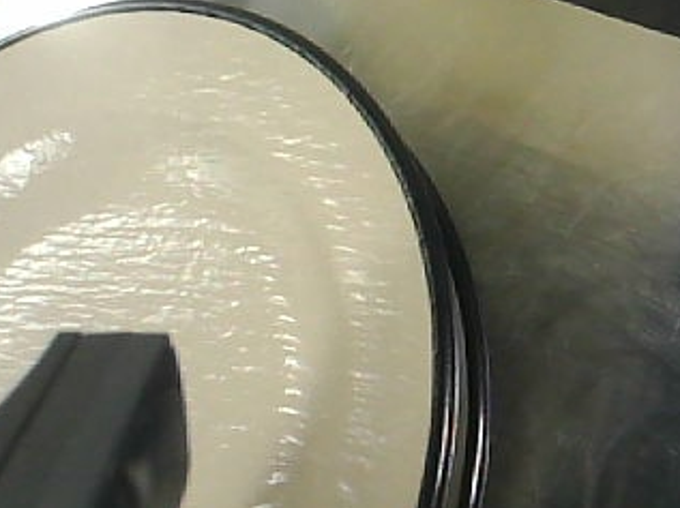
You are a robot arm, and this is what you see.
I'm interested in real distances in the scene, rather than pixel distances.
Going straight from pixel column 400, row 404 to pixel column 114, row 406 covers 15.5 cm.
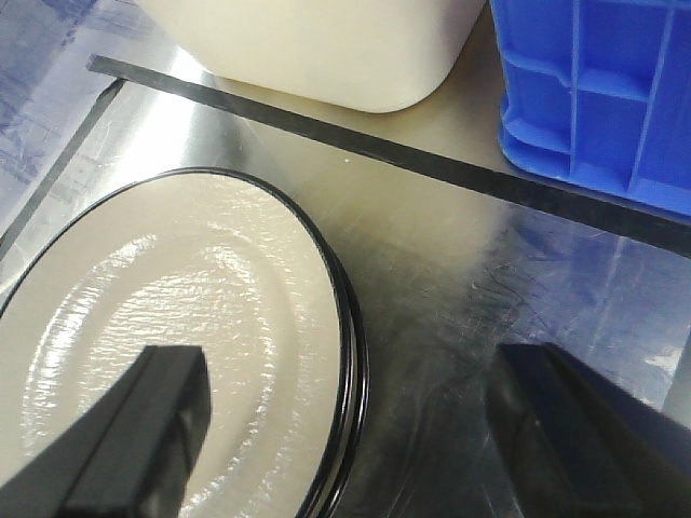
Going straight from pixel column 516, row 421 to pixel column 604, row 344 covers 18.6 cm.
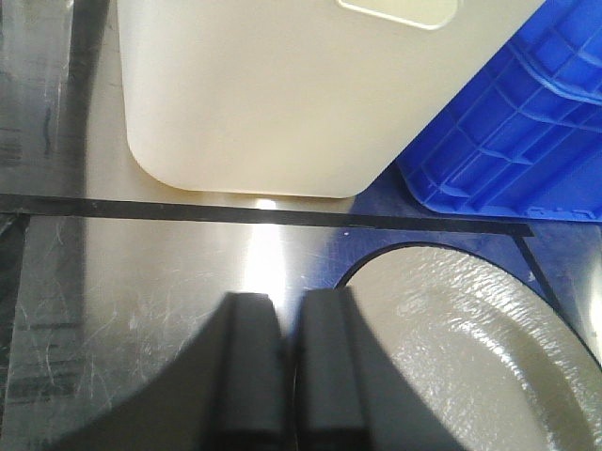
Going straight from pixel column 73, row 64 to pixel column 597, row 326 covers 54.9 cm.
